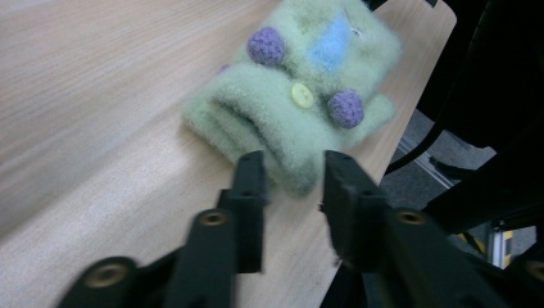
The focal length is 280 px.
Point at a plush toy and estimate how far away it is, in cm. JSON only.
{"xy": [291, 104], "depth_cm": 11.3}
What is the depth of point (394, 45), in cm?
14.4
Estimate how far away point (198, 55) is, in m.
0.156
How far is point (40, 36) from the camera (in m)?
0.126
